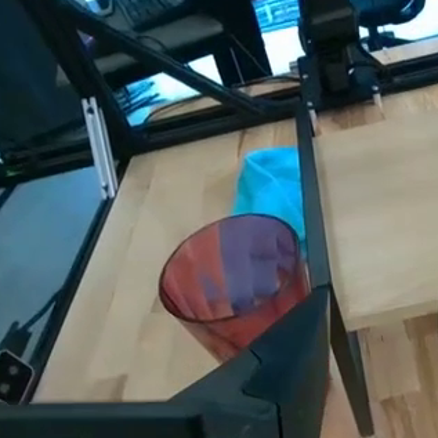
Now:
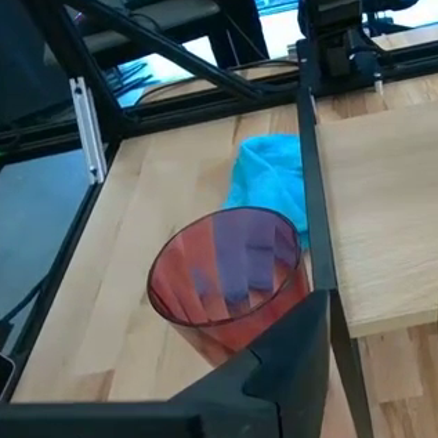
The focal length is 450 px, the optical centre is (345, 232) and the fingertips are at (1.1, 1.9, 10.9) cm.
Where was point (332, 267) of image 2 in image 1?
[328, 264]
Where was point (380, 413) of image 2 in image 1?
[380, 410]
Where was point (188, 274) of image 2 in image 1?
[196, 276]
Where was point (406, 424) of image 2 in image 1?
[406, 420]
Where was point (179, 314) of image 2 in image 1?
[188, 313]
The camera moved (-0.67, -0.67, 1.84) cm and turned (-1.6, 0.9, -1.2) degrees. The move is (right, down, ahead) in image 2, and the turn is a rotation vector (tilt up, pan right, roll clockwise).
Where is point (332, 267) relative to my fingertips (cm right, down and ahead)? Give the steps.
Match in image 1: (328, 264)
Lens distortion: small
Corrected for the turn = (328, 264) rotated by (1.6, -0.9, 1.2) degrees = (320, 251)
Parallax in y = 251 - 267 = -16 px
Pixels from centre = 251 - 232 = 19 px
Depth = (focal length * move down - pixels from centre * move ahead) / parallax = (450 * (-0.67) - 19 * 1.84) / (-16) = (-301.5 - 34.96) / (-16) = -336.46 / (-16) = 21.0 cm
Right of the camera = (x - centre x) * depth / focal length = (332 - 345) * 21.0 / 450 = -0.6 cm
Down from the camera = (y - centre y) * depth / focal length = (267 - 232) * 21.0 / 450 = 1.6 cm
Offset = (right, down, depth) - fingertips = (-0.6, 1.6, 21.0) - (1.1, 1.9, 10.9) = (-1.7, -0.3, 10.1) cm
Would the fingertips close on that exact spot? no
